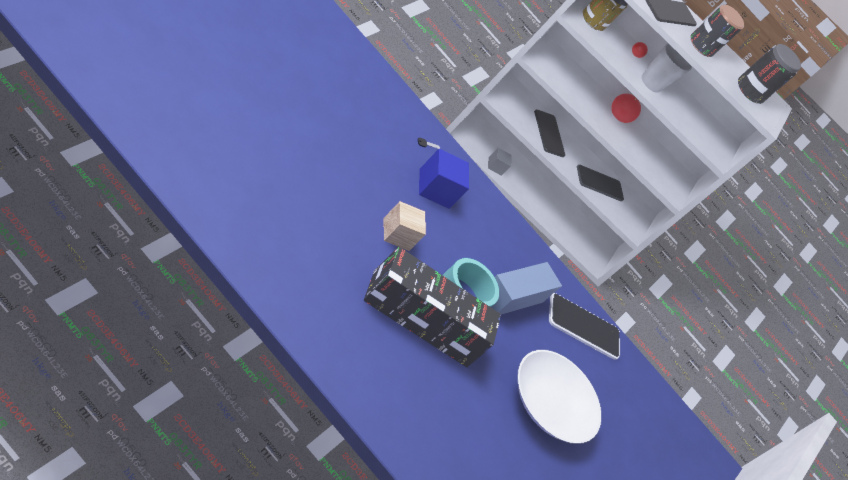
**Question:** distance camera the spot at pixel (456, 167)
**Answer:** Depth: 2.27 m.

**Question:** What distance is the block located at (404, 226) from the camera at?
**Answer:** 2.13 m from the camera.

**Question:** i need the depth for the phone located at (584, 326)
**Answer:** Approximately 2.32 m.

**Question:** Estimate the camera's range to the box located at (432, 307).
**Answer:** It's roughly 2.03 m from the lens.

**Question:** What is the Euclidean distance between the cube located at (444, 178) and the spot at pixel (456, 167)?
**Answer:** approx 0.04 m

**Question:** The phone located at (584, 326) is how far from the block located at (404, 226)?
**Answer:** The distance is about 0.41 m.

